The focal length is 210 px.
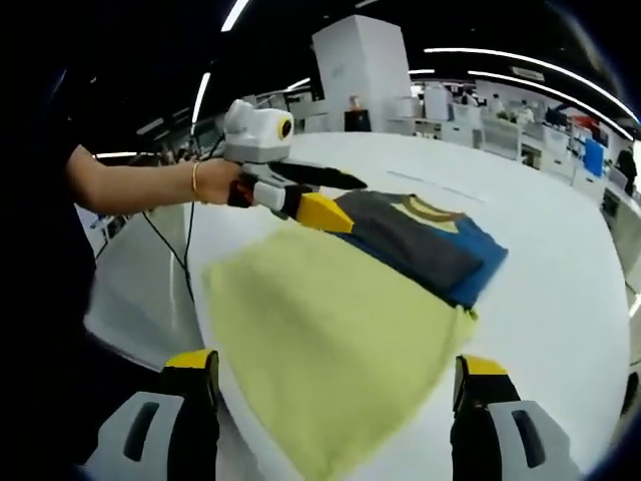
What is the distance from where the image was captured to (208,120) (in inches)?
152.73

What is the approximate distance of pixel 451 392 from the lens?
0.473 ft

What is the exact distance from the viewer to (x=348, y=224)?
0.535 ft

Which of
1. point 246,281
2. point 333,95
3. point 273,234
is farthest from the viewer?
point 333,95

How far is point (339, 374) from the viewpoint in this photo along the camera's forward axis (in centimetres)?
18.4

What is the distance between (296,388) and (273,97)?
20.096 ft

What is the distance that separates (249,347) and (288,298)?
0.083m

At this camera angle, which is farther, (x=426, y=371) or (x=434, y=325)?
(x=434, y=325)

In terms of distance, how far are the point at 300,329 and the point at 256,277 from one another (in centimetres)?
12.6

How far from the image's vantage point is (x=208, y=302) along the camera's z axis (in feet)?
0.955

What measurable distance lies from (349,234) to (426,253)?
0.424 feet

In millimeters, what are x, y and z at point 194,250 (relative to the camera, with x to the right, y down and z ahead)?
(-325, -18, 427)

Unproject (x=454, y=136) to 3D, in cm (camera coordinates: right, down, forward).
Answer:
(132.2, -131.3, 175.9)

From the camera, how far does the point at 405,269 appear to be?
27.0 cm

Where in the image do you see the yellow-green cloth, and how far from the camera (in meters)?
(330, 330), 0.225 meters

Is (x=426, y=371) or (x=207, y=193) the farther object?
(x=207, y=193)

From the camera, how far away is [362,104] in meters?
2.380

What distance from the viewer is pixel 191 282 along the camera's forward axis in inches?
13.24

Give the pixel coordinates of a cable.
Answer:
(183,266)
